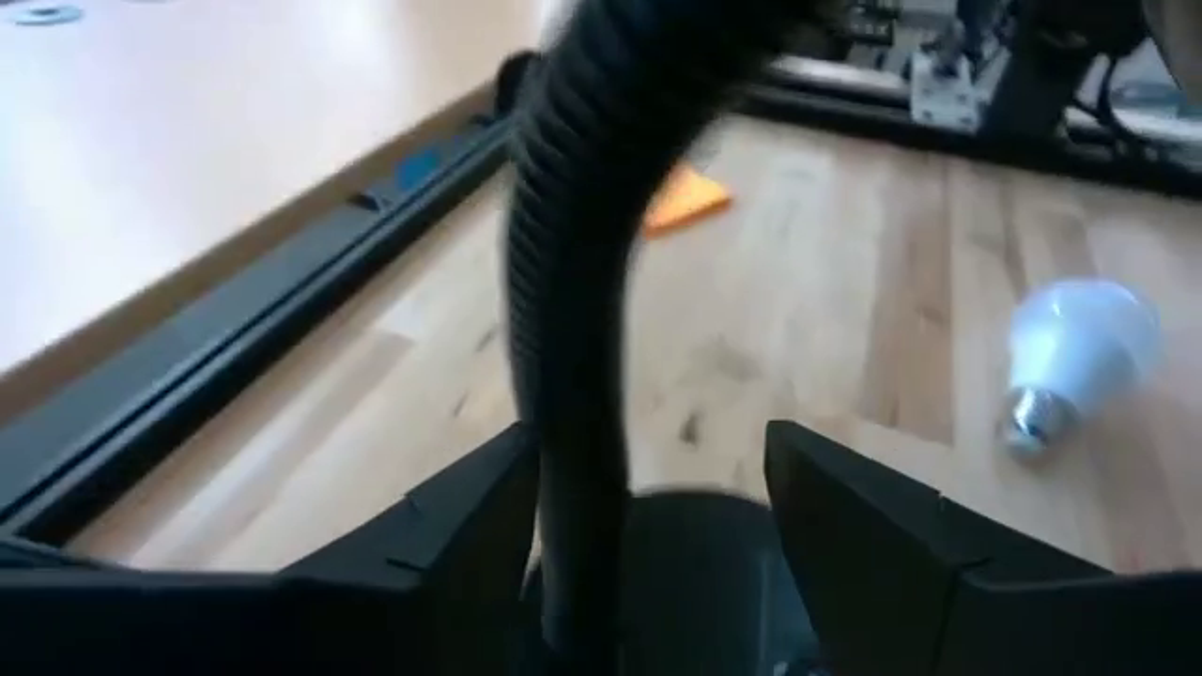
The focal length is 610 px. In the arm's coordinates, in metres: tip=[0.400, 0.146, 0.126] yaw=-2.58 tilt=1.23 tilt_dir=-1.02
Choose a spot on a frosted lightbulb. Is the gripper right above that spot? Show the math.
Frosted lightbulb: pixel (1082, 325)
Spot straight below the gripper: (660, 448)
Offset right in the picture ≈ 0.202 m
Offset up in the picture ≈ 0.137 m
Picture right, in the arm's axes = (cos(yaw), sin(yaw)) = (cos(-2.58), sin(-2.58)) = (-0.846, -0.533)
Picture up, in the arm's axes = (-sin(yaw), cos(yaw)) = (0.533, -0.846)
Move = offset right × picture right + offset up × picture up = 0.202 × (-0.846, -0.533) + 0.137 × (0.533, -0.846) = (-0.098, -0.224) m
New position = tip + move = (0.400, 0.146) + (-0.098, -0.224) = (0.302, -0.078) m
Length of the move = √((-0.098)² + (-0.224)²) = 0.244 m
Lined up (within 0.02 m)? 0.244 ≥ 0.02, so no
